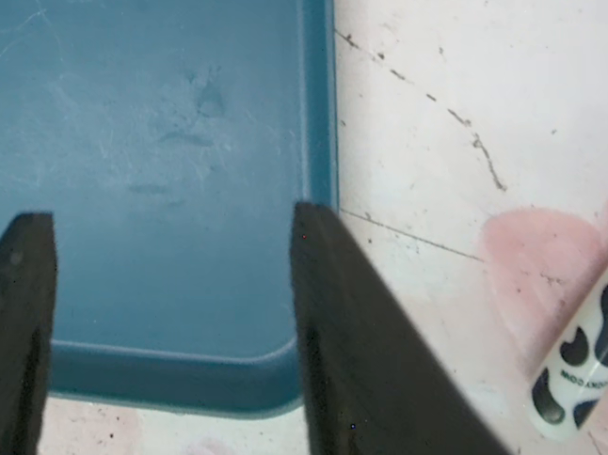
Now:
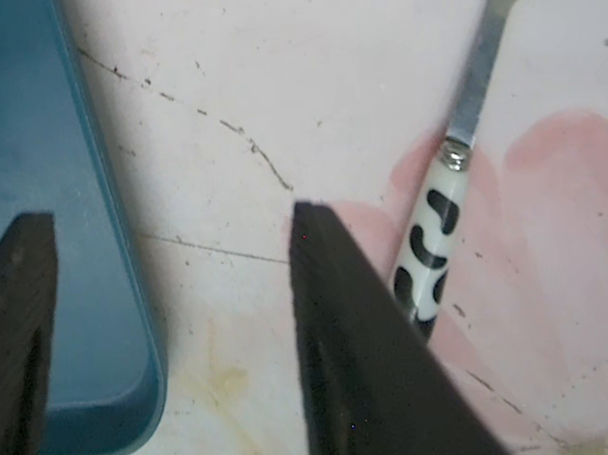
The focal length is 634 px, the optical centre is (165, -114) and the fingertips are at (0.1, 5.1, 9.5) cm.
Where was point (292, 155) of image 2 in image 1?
[515, 157]
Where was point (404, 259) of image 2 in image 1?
out of view
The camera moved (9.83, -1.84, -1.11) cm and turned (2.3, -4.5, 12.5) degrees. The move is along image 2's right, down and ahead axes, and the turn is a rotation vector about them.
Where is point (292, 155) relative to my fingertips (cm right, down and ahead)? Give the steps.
Match in image 1: (515, 157)
Lens distortion: small
Without the rotation = (515, 157) rotated by (-2.3, 4.5, -12.5) degrees = (647, 108)
Shift in x = 647 − 292 = 355 px
Pixels from centre = 647 − 165 = 482 px
Depth = (focal length × move right − pixels from centre × move ahead) ÷ shift = (634 × 9.83 − 482 × (-1.11)) ÷ 355 = (6232.22 − (-535.02)) ÷ 355 = 6767.24 ÷ 355 = 19.1 cm
Right of the camera ≈ 3.8 cm
Down from the camera ≈ 7.5 cm
From the fingertips = (right, down, depth) − fingertips = (3.8, 7.5, 19.1) − (0.1, 5.1, 9.5) = (3.7, 2.4, 9.6) cm
Would closing now pinch that exact spot? no
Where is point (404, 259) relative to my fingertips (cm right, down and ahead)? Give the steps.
Match in image 1: out of view, so can't triangulate
Estimated depth ≈ 17.9 cm
Right of the camera ≈ 6.8 cm
Down from the camera ≈ 9.9 cm
From the fingertips = (right, down, depth) − fingertips = (6.8, 9.9, 17.9) − (0.1, 5.1, 9.5) = (6.7, 4.8, 8.4) cm
Would closing now pinch that exact spot? no
